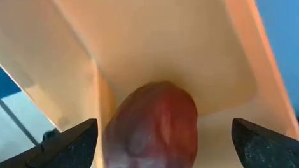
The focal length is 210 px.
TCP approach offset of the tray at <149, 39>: 6.8cm
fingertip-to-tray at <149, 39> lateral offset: 0.6cm to the left
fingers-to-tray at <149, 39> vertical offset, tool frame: 3.7cm up
